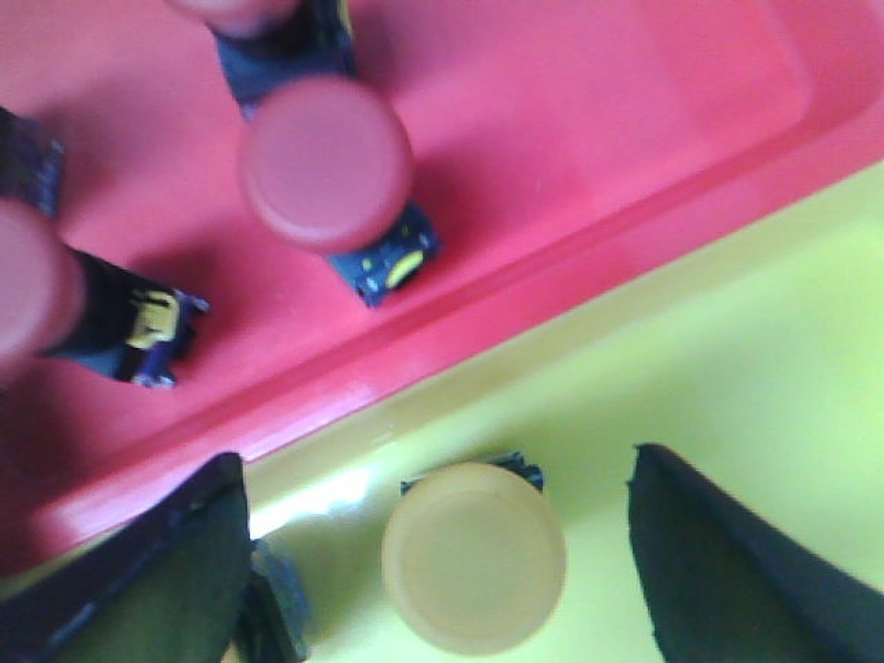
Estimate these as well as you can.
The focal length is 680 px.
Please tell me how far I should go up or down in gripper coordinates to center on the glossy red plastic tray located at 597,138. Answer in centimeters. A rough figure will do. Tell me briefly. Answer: It's 5 cm up in the gripper's frame.
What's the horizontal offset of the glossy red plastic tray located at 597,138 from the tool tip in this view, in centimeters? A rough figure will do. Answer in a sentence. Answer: The lateral offset of the glossy red plastic tray located at 597,138 from the gripper fingertips is 5 cm right.
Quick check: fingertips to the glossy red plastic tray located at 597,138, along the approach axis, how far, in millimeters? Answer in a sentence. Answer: The gripper's remaining advance to be level with the glossy red plastic tray located at 597,138 is 138 mm.
